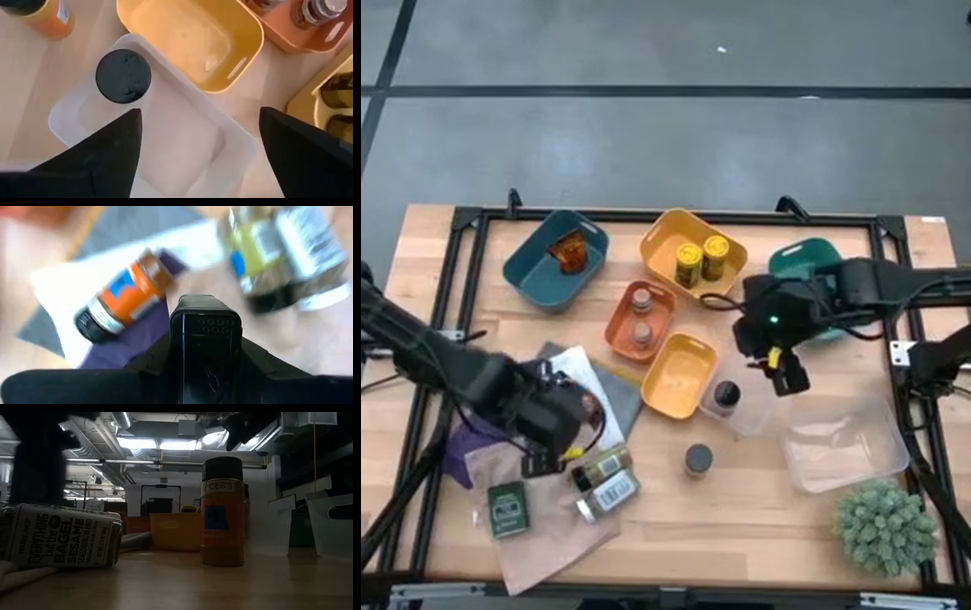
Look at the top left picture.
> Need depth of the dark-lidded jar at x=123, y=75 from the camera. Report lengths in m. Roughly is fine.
Looks like 0.20 m.
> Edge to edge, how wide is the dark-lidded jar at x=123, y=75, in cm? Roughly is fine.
Best guess: 4 cm.
